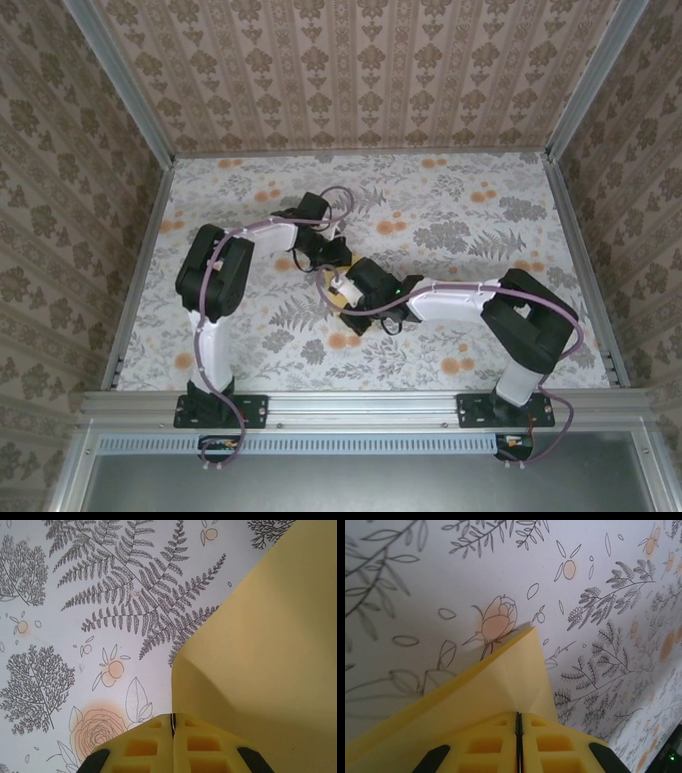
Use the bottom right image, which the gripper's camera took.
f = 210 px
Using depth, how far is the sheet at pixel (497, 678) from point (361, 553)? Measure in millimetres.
Approximately 61 mm.

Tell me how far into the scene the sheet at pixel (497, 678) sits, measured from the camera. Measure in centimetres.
Approximately 8.8 cm.

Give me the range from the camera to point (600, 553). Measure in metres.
Approximately 0.113 m.

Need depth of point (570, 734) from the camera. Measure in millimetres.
Approximately 69 mm.

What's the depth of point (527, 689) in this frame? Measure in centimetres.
Approximately 10.1 cm.

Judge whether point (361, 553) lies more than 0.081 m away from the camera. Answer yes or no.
No.

